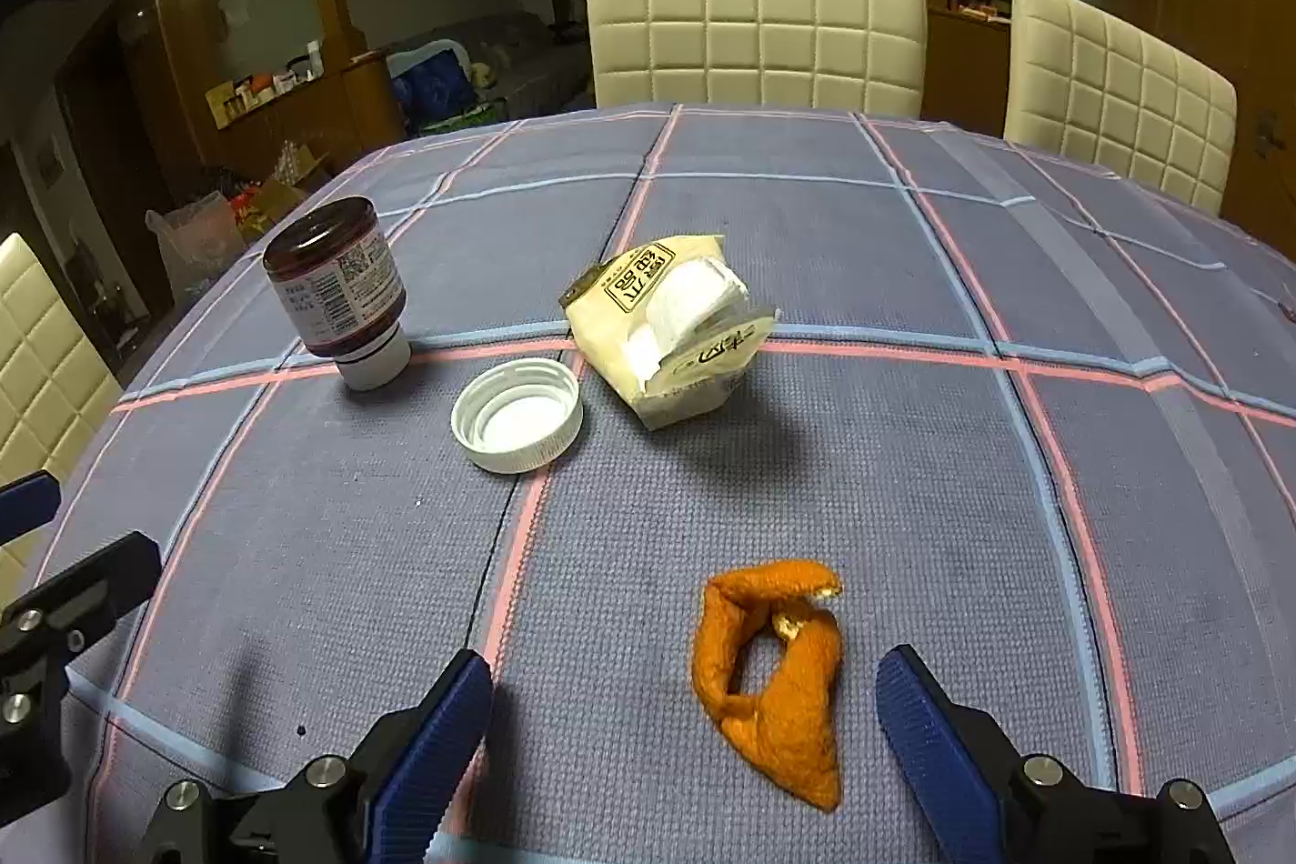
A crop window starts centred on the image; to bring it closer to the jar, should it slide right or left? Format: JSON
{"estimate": "left"}

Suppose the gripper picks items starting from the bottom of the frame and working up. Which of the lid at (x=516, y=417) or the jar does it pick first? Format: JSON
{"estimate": "the lid"}

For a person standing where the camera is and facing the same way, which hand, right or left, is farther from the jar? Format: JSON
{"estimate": "right"}

